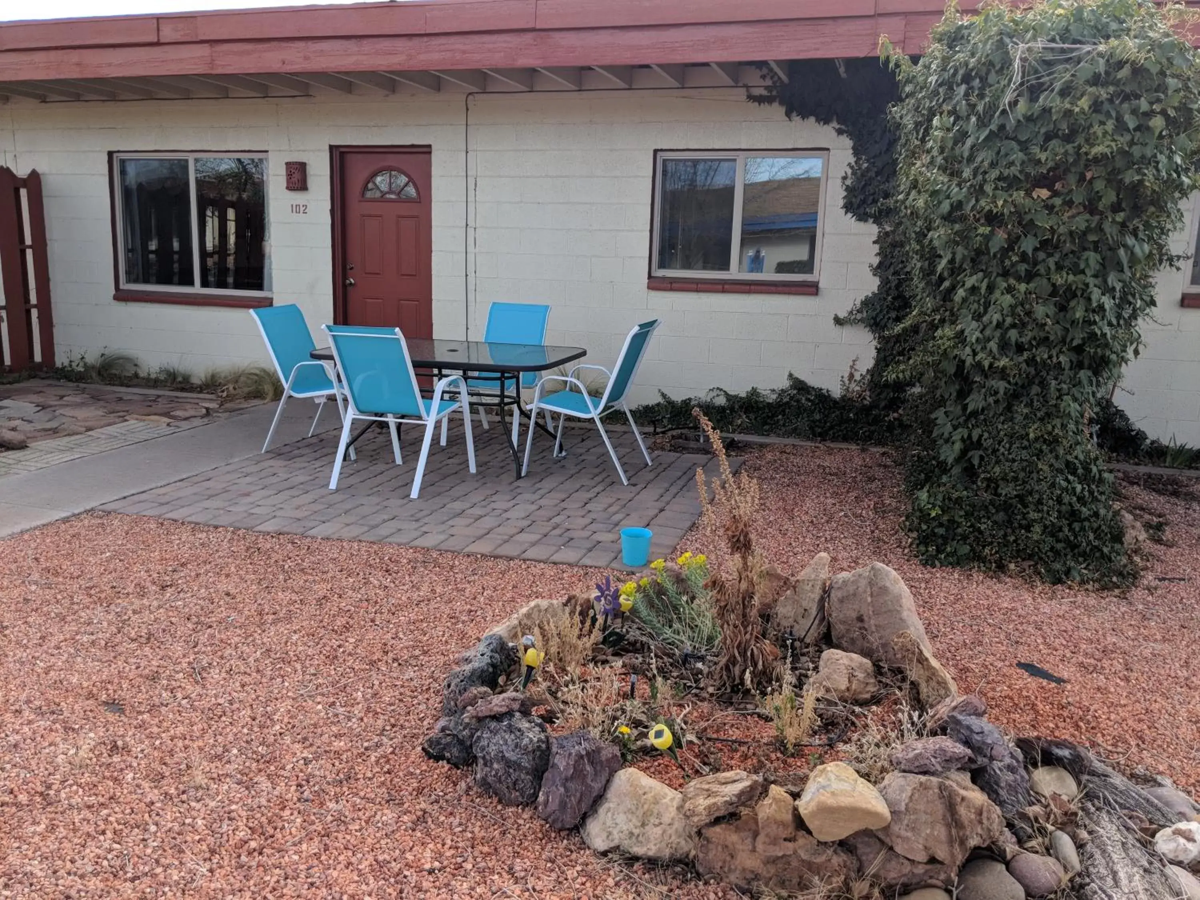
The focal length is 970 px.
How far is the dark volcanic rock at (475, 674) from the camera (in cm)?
285.4
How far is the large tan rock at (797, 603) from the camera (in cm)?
322.7
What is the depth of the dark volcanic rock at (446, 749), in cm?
262.9
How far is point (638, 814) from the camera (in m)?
2.307
